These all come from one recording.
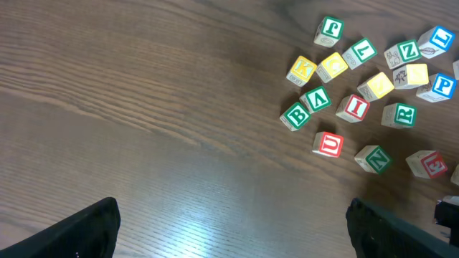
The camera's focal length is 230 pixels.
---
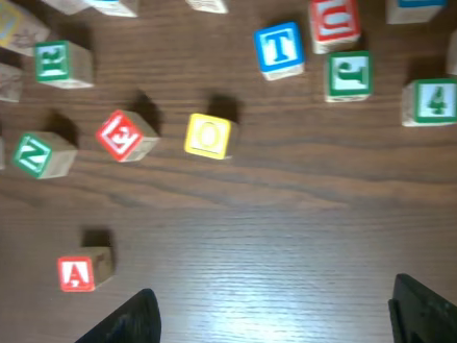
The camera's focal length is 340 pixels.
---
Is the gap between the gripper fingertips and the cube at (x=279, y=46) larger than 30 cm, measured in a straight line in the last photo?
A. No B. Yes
A. No
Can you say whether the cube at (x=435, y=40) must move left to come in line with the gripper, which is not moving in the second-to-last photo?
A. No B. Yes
B. Yes
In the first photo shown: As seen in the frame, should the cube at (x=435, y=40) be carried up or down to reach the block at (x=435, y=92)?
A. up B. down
B. down
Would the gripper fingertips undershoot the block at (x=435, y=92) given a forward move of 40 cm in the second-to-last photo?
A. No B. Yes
A. No
